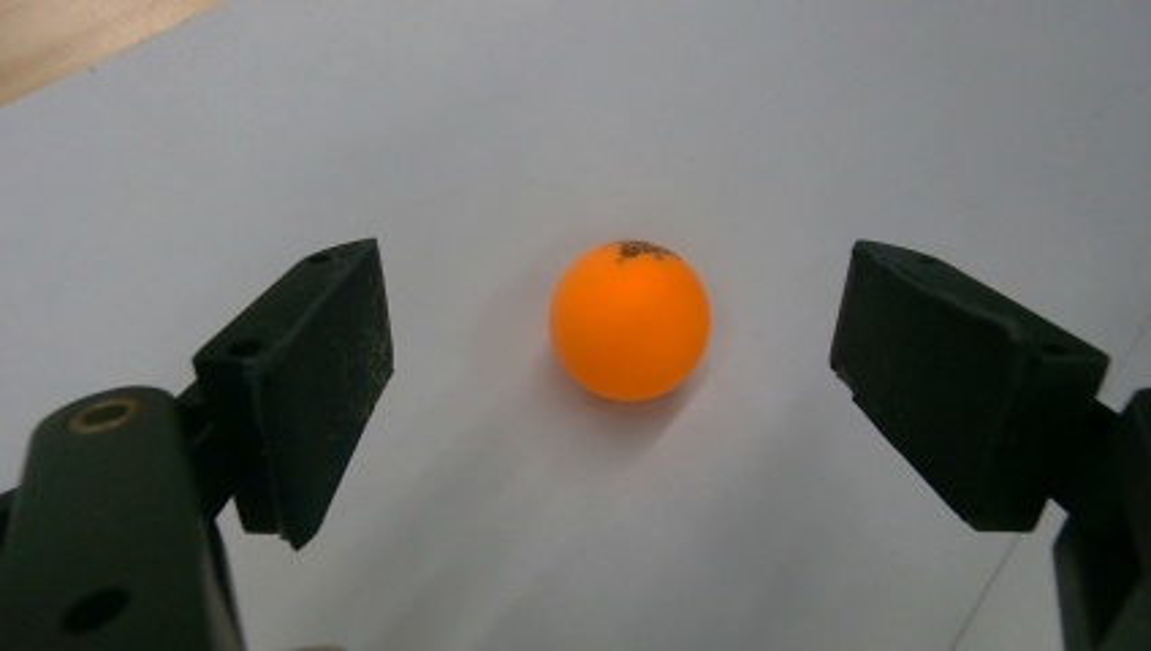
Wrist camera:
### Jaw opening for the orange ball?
3.8 cm.

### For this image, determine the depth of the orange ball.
13.3 cm.

